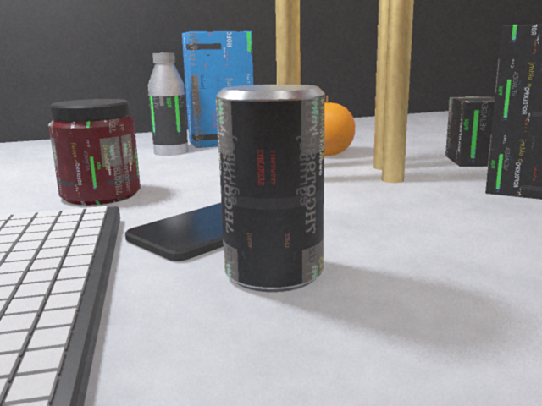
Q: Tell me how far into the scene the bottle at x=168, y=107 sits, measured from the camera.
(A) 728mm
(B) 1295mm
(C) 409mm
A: A
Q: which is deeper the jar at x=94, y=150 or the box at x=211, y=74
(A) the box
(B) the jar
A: A
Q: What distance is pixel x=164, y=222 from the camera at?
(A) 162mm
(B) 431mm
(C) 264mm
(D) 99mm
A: B
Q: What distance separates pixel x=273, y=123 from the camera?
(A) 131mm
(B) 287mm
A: B
